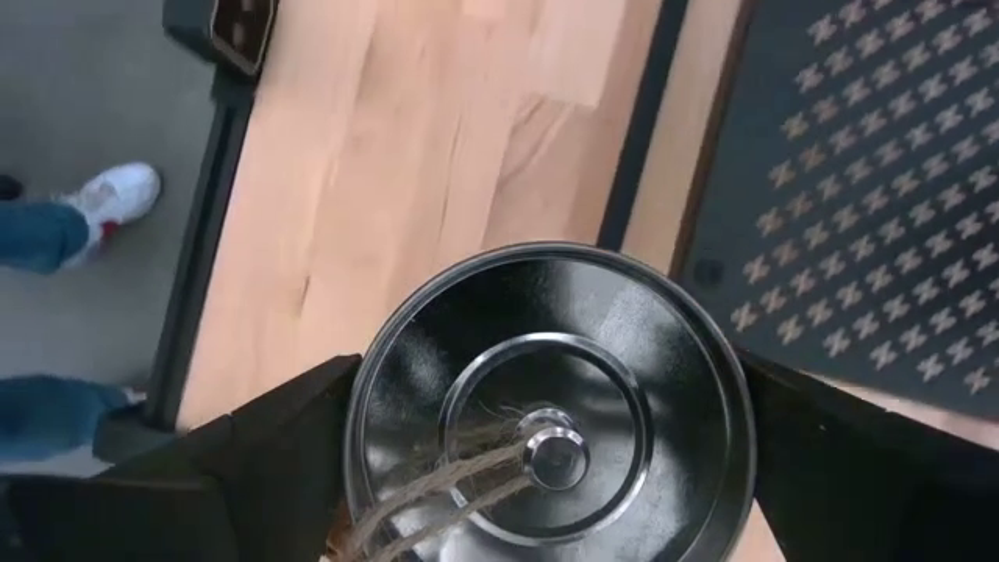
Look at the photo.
### Tell the distance of the fingers tips to the round metal tin at 545,397. Use a full sentence.
The separation between the fingertips and the round metal tin at 545,397 measures 0.013 metres.

